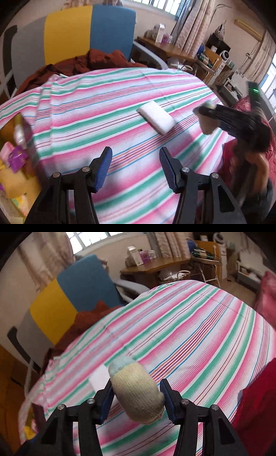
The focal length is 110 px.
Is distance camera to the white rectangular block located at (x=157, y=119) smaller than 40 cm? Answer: yes
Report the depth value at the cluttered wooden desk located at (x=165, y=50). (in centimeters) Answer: 73.3
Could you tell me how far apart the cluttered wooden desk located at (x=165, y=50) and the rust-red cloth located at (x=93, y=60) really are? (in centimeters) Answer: 60.9
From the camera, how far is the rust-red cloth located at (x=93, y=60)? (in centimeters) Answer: 47.7
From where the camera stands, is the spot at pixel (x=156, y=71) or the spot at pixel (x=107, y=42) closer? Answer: spot at pixel (x=156, y=71)
